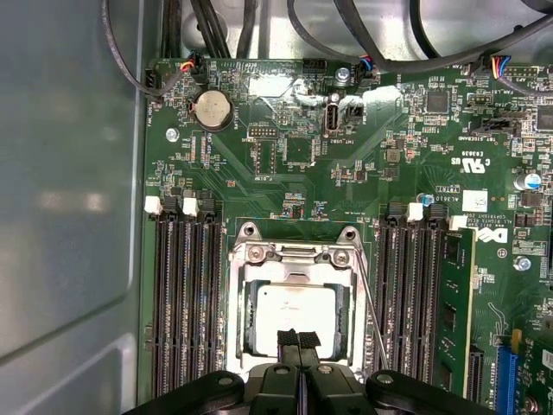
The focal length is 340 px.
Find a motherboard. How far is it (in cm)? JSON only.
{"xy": [306, 181], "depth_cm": 19.0}
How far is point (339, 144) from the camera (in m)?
0.188
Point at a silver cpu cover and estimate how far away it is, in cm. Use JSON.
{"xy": [289, 284], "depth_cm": 18.4}
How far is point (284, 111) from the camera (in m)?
0.190
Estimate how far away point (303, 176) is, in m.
0.190
